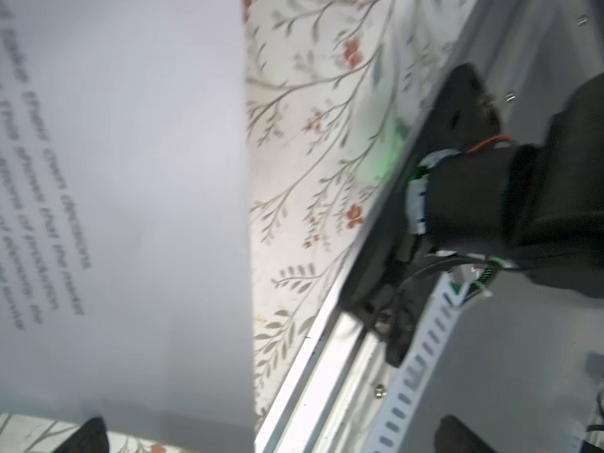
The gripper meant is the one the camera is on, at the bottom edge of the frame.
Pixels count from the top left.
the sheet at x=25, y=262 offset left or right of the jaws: 2 in left
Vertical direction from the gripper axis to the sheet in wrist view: up
